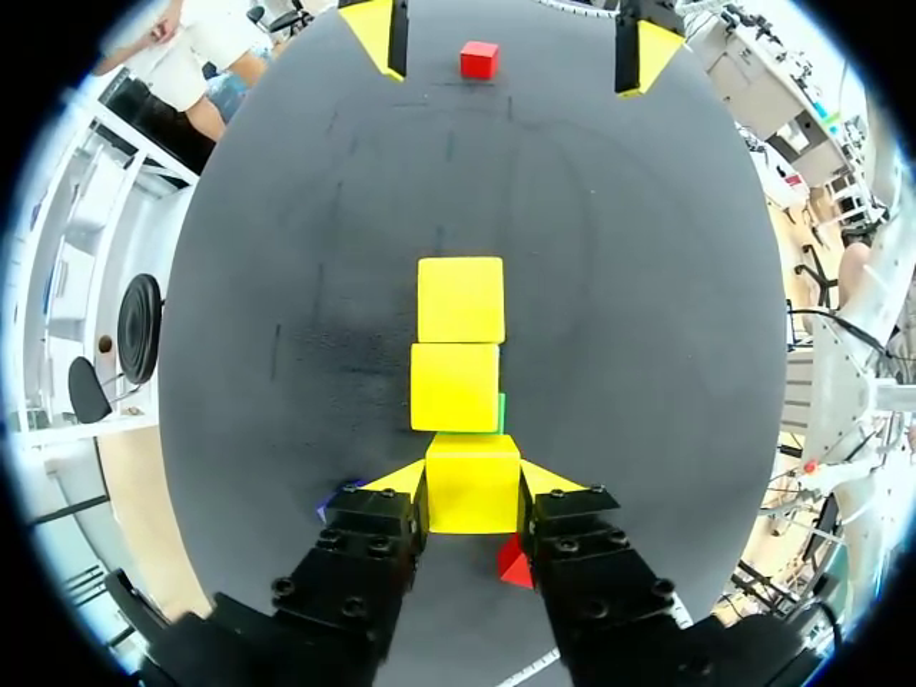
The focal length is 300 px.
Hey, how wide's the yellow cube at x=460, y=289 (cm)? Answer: 3 centimeters.
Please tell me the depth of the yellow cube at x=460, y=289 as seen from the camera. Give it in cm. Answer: 11 centimeters.
